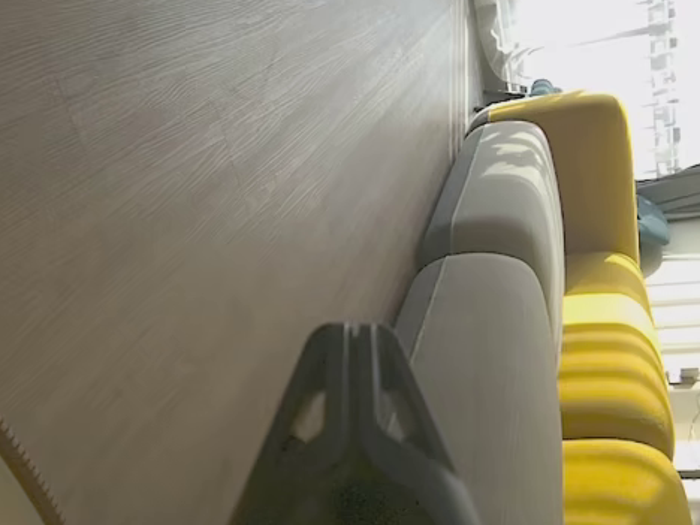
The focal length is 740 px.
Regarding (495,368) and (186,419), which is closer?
(186,419)

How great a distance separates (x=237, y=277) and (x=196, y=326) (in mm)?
137

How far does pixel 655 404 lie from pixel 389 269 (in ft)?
3.209

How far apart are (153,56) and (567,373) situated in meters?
1.790

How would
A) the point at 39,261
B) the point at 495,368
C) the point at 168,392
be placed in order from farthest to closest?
the point at 495,368 > the point at 168,392 > the point at 39,261

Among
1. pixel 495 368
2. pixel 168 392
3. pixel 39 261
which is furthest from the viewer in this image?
pixel 495 368

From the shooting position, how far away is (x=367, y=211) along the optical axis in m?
1.695

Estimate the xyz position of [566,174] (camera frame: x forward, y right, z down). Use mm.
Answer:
(3087, 919, -377)

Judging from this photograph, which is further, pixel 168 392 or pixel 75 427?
pixel 168 392

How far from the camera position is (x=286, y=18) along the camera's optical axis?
134.8 cm

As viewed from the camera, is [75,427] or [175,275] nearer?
[75,427]

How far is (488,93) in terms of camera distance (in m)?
3.966

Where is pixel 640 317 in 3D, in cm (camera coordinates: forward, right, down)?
(260.1, 104.6, 20.0)

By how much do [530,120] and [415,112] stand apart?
0.999m

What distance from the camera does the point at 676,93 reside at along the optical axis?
3874 millimetres

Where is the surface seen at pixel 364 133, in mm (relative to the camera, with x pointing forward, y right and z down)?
(1738, 32, -307)

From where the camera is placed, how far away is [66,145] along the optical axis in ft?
2.441

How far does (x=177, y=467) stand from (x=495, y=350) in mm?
794

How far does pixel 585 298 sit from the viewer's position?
274.2cm

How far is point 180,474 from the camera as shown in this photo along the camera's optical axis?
34.39 inches

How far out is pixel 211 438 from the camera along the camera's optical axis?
94.7cm

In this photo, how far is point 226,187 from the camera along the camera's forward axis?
1.061m

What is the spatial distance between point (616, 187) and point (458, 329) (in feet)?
5.902
